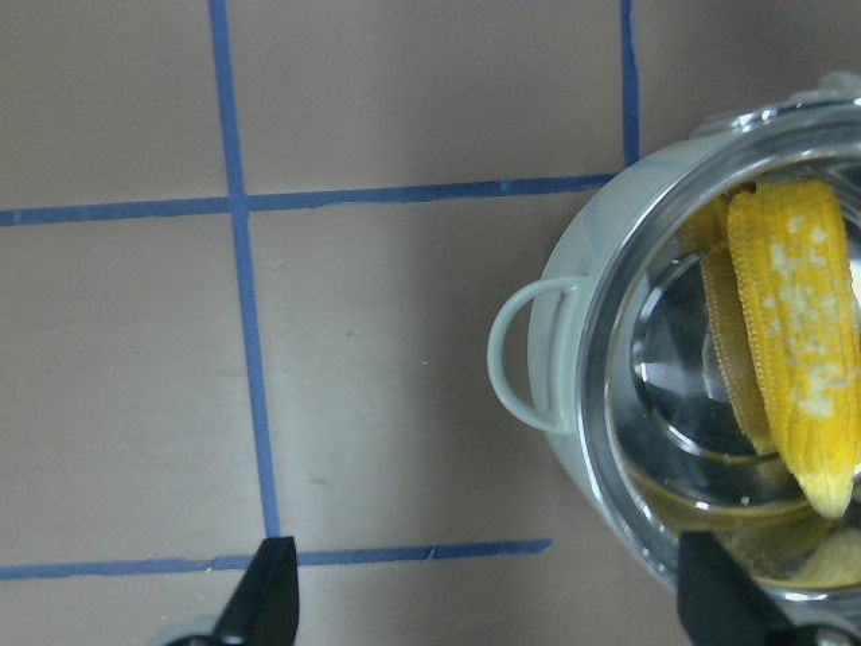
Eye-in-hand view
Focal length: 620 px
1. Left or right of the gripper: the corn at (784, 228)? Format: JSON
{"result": "right"}
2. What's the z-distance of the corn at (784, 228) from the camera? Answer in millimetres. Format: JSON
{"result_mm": 320}
